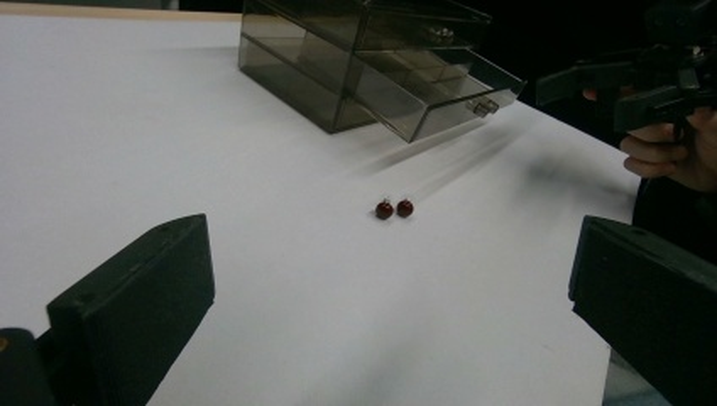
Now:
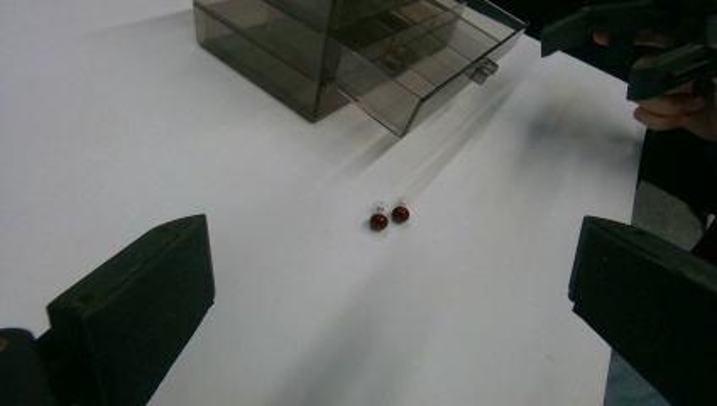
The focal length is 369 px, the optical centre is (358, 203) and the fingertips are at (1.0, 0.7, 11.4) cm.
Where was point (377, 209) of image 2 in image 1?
[383, 200]
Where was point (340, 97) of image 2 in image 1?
[359, 115]
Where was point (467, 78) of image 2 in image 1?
[471, 112]
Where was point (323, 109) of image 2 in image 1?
[342, 122]
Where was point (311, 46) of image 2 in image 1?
[338, 66]
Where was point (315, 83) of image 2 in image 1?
[337, 97]
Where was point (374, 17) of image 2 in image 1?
[394, 54]
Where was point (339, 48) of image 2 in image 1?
[361, 65]
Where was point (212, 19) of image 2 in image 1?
[254, 46]
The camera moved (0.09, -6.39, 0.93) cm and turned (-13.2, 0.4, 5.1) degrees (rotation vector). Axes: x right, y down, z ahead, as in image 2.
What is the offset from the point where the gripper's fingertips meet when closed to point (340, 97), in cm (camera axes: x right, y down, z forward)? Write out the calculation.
Match in image 1: (359, 115)
Lens distortion: small
With the camera's turn undone = (359, 115) rotated by (13.2, -0.4, -5.1) degrees = (344, 19)
Parallax in y = 19 − 97 = -78 px
Pixels from centre = 19 − 203 = -184 px
Depth = (focal length × move down − pixels from centre × move ahead) / parallax = (369 × (-6.39) − (-184) × 0.93) / (-78) = (-2357.91 − (-171.12)) / (-78) = -2186.79 / (-78) = 28.0 cm
Right of the camera = (x − centre x) × depth / focal length = (340 − 358) × 28.0 / 369 = -1.4 cm
Down from the camera = (y − centre y) × depth / focal length = (97 − 203) × 28.0 / 369 = -8.0 cm
Offset = (right, down, depth) − fingertips = (-1.4, -8.0, 28.0) − (1.0, 0.7, 11.4) = (-2.4, -8.7, 16.6) cm
Between the fingers? no
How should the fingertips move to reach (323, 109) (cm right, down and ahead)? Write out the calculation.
Match in image 1: (342, 122)
Lens distortion: small
With the camera's turn undone = (342, 122) rotated by (13.2, -0.4, -5.1) degrees = (326, 29)
Parallax in y = 29 − 109 = -80 px
Pixels from centre = 29 − 203 = -174 px
Depth = (focal length × move down − pixels from centre × move ahead) / parallax = (369 × (-6.39) − (-174) × 0.93) / (-80) = (-2357.91 − (-161.82)) / (-80) = -2196.09 / (-80) = 27.5 cm
Right of the camera = (x − centre x) × depth / focal length = (323 − 358) × 27.5 / 369 = -2.6 cm
Down from the camera = (y − centre y) × depth / focal length = (109 − 203) × 27.5 / 369 = -7.0 cm
Offset = (right, down, depth) − fingertips = (-2.6, -7.0, 27.5) − (1.0, 0.7, 11.4) = (-3.6, -7.7, 16.1) cm
Between the fingers? no
